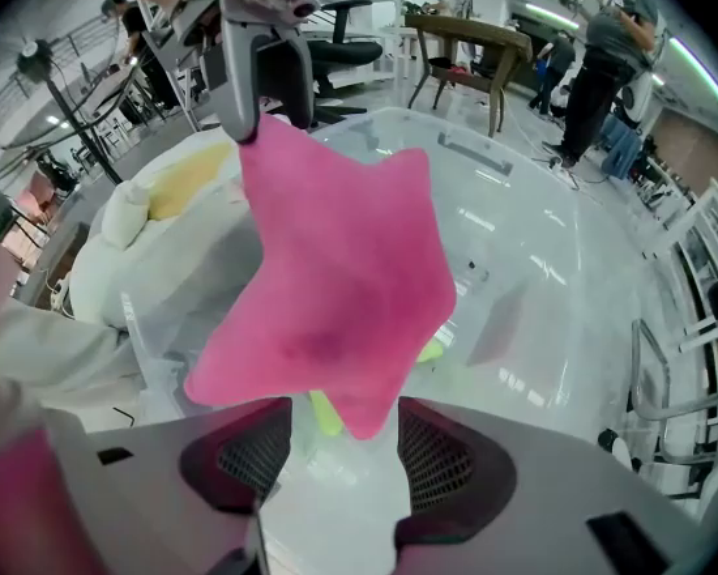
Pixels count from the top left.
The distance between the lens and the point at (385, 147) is 43 cm.
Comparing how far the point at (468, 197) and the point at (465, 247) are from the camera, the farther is the point at (465, 247).
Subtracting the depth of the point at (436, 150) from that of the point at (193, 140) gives 15 cm.
